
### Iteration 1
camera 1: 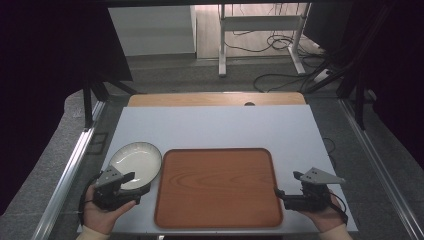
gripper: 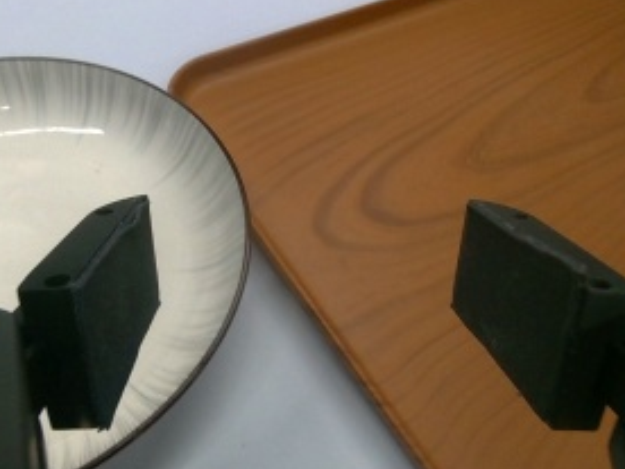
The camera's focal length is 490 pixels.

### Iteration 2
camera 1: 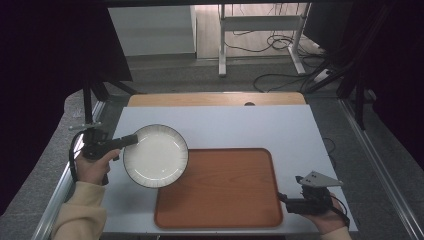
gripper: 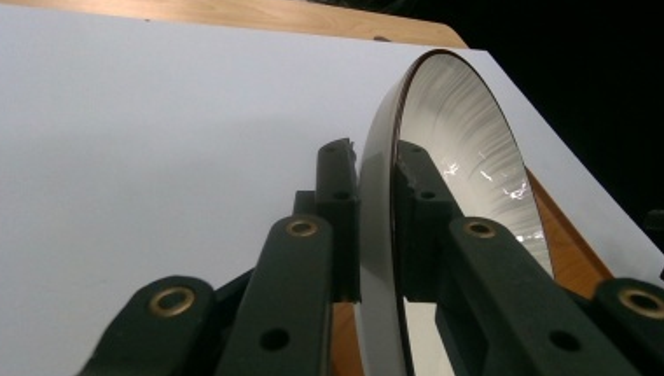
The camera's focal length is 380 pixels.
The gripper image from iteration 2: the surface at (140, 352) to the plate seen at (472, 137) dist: 0.19 metres
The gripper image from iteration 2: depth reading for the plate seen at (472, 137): 0.20 metres
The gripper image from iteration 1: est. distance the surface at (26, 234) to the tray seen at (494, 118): 0.24 metres
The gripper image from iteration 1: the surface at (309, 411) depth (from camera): 0.18 metres
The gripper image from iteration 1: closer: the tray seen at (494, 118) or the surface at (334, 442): the surface at (334, 442)
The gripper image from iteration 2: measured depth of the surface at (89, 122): 0.26 metres
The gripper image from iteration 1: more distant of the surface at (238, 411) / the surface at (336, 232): the surface at (336, 232)
